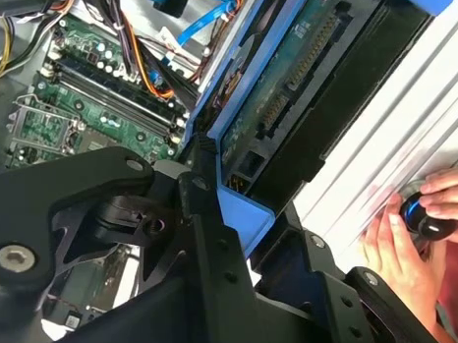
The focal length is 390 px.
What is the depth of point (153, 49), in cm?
36.2
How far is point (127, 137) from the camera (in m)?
0.448
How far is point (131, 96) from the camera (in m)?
0.415
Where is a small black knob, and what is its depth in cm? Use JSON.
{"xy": [430, 228], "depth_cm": 46.5}
